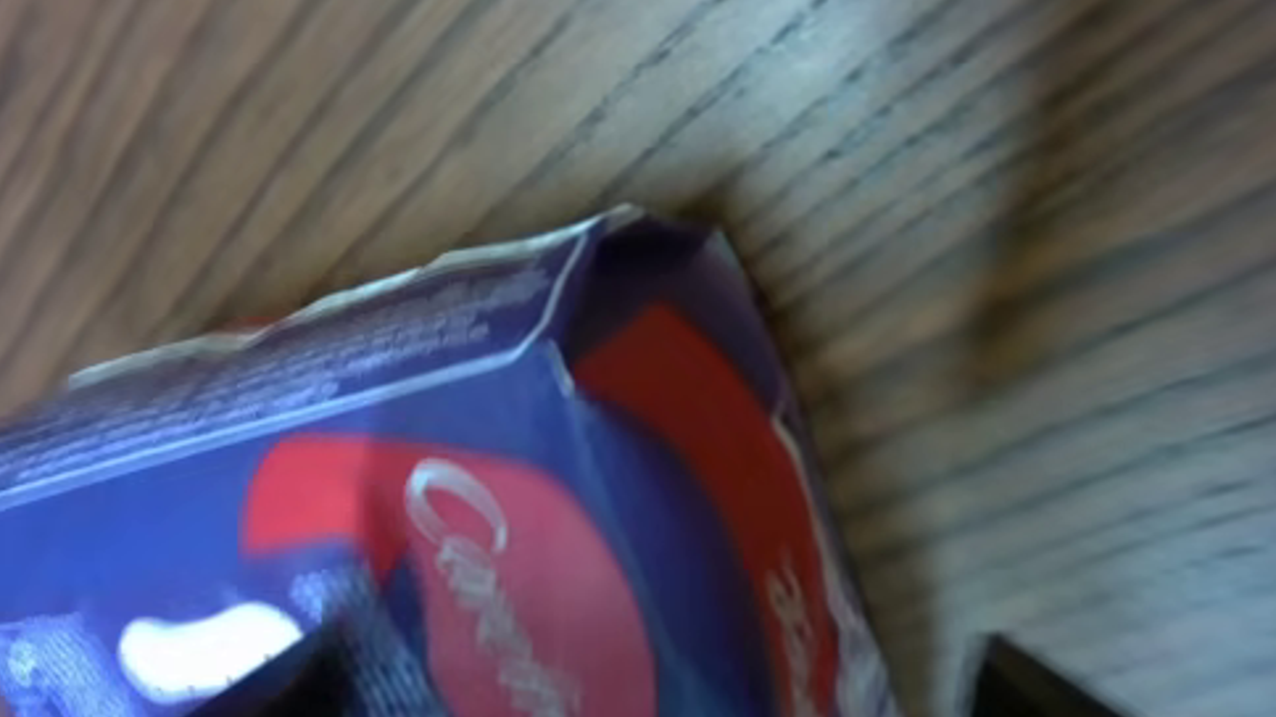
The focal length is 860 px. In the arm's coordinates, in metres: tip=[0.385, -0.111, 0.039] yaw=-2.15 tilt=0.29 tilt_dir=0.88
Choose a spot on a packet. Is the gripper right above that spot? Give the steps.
Packet: pixel (496, 438)
Where the gripper would land: (649, 679)
Gap right in the picture ≈ -0.011 m
Gap up in the picture ≈ 0.032 m
Picture right, in the arm's axes = (cos(yaw), sin(yaw)) = (cos(-2.15), sin(-2.15)) = (-0.547, -0.837)
Picture up, in the arm's axes = (-sin(yaw), cos(yaw)) = (0.837, -0.547)
Move = gap right * picture right + gap up * picture up = -0.011 * (-0.547, -0.837) + 0.032 * (0.837, -0.547) = (0.033, -0.008) m
Target = tip + move = (0.385, -0.111) + (0.033, -0.008) = (0.418, -0.119) m
Distance to move = sqrt(0.033^2 + (-0.008)^2) = 0.034 m
Lined up (within 0.02 m)? 0.034 >= 0.02, so no
